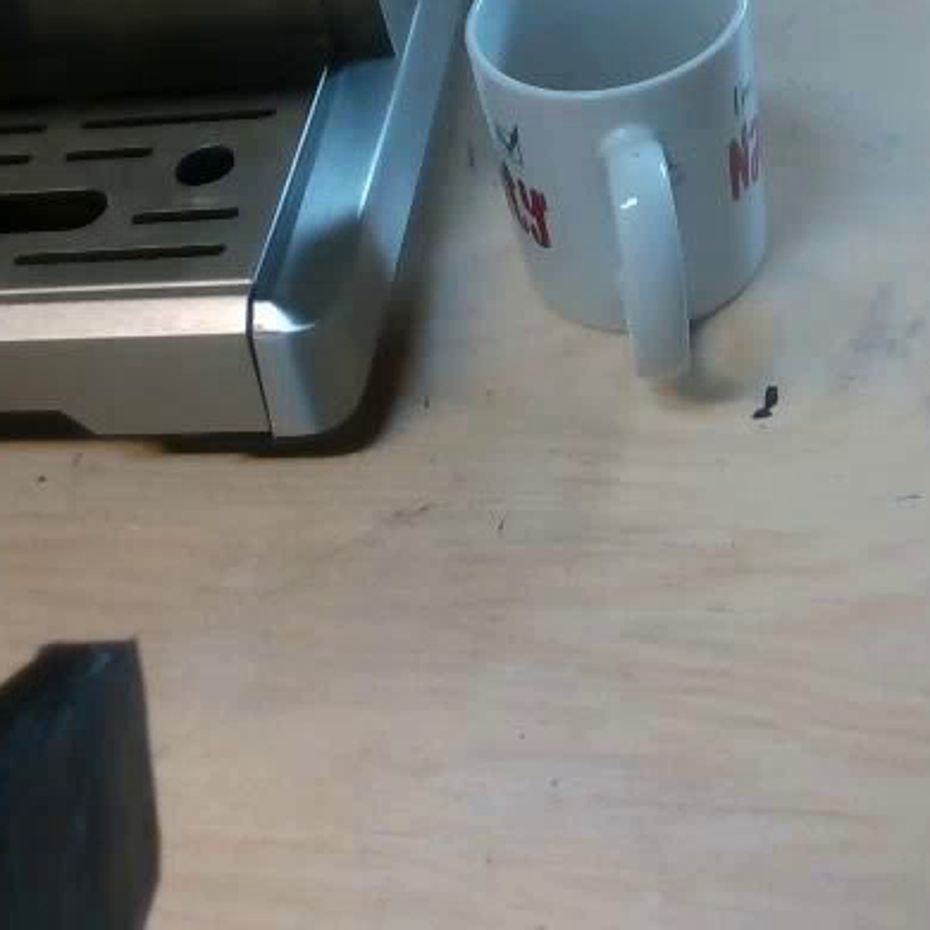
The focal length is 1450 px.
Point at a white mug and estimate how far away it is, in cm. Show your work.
Pixel: (609, 36)
Opposite edges: (500, 163), (756, 141)
Apparent size = sqrt((756 - 500)^2 + (163 - 141)^2) = 257 px
Physical size ≈ 7.5 cm
Depth = focal length * physical size / apparent size = 1450 * 7.5 / 257 = 42.3 cm
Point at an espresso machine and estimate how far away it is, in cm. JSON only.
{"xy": [118, 36], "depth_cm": 49.9}
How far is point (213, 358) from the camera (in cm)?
41.7
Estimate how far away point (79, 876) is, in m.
0.096
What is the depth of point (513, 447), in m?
0.436
